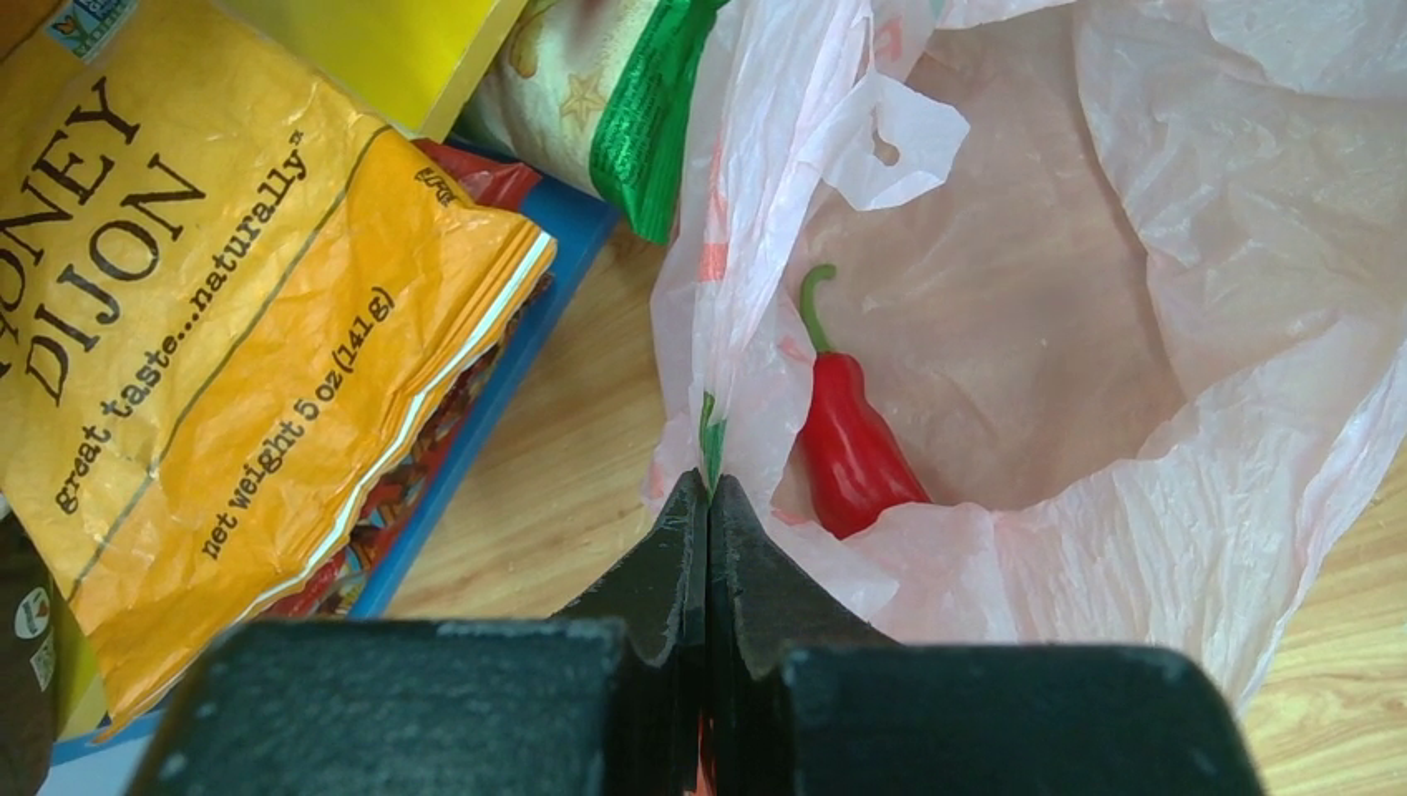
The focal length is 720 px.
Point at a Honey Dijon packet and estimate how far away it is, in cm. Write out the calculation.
Pixel: (261, 281)
Endpoints: (15, 510), (334, 88)
Size in pixels = √((334 − 15)² + (510 − 88)²) = 529 px
Real size ≈ 14.8 cm
Distance = focal length × real size ÷ size in pixels = 720 × 14.8 ÷ 529 = 20.1 cm
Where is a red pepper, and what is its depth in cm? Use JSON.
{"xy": [861, 476], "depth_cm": 28.9}
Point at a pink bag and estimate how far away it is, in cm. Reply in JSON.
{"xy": [1115, 307], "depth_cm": 30.6}
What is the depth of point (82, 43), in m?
0.20
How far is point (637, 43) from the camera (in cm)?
26.3
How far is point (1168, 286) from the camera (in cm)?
29.7
